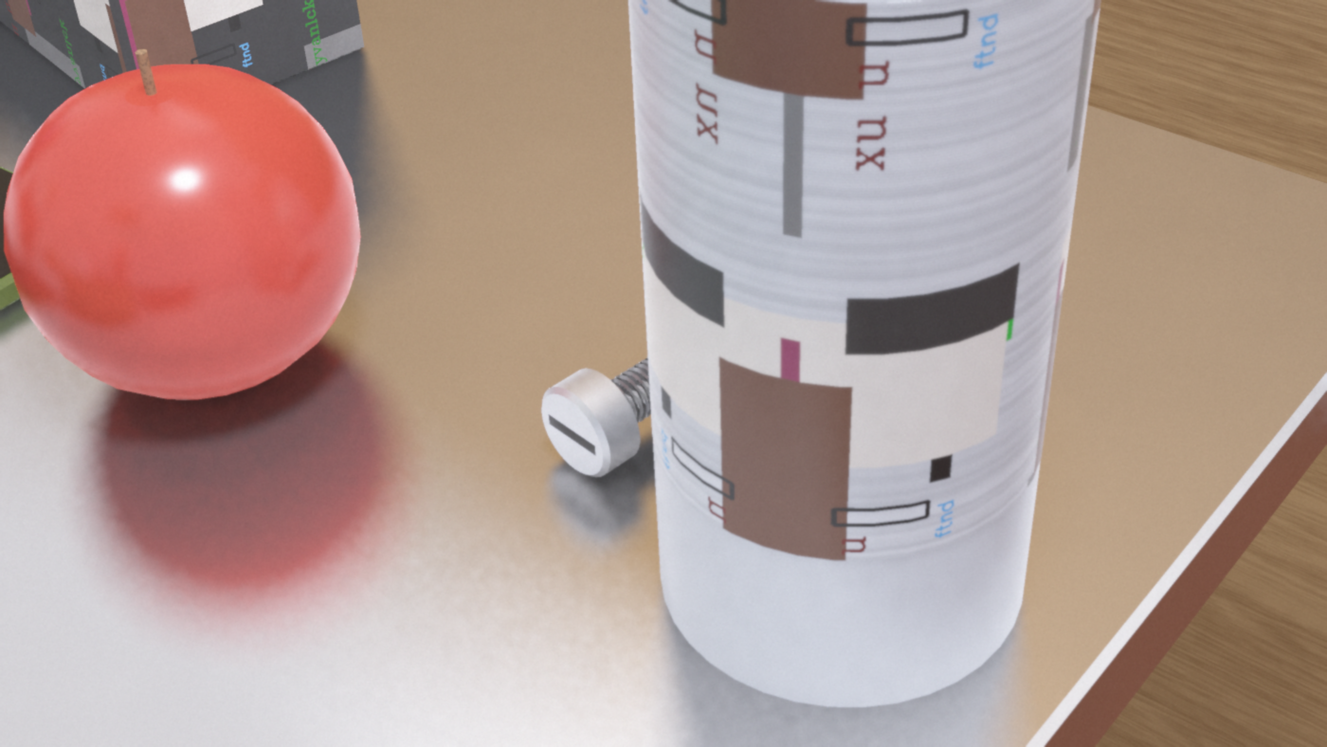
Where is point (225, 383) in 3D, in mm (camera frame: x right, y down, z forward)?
(-100, 2, 397)

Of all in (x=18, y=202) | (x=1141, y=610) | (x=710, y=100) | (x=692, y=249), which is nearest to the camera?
(x=710, y=100)

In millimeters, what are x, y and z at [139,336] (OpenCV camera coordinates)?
(-114, -8, 380)

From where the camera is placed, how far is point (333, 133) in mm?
515

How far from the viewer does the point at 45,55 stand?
0.557 meters

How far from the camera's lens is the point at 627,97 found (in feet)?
1.724

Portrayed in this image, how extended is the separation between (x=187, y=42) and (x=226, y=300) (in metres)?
0.162

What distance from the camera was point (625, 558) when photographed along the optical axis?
1.223 ft

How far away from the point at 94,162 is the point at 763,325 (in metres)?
0.169

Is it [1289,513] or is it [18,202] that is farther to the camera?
[1289,513]

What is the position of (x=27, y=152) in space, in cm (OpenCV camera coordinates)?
(-14.2, -4.9, 39.0)

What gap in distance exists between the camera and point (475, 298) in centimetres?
44.8

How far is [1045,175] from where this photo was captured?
27.7 centimetres

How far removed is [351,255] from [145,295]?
0.168ft

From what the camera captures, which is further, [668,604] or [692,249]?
[668,604]

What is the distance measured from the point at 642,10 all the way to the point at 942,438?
0.089 metres

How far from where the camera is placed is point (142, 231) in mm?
371

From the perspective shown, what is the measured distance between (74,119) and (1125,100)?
36.3cm

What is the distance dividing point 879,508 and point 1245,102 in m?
0.327

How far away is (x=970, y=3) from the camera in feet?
0.810

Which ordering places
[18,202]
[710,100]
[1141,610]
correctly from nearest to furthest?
[710,100]
[1141,610]
[18,202]

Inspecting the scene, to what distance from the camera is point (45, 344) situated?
44.0cm

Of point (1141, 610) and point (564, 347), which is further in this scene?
point (564, 347)
